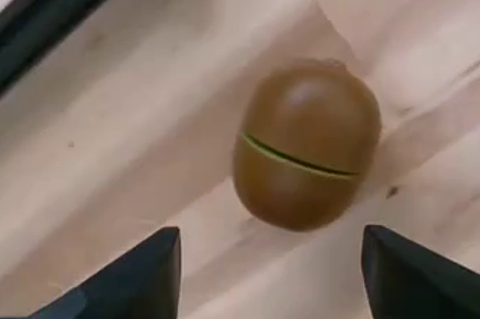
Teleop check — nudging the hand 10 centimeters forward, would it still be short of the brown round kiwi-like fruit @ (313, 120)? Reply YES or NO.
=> NO
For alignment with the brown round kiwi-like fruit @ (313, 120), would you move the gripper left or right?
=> Right!
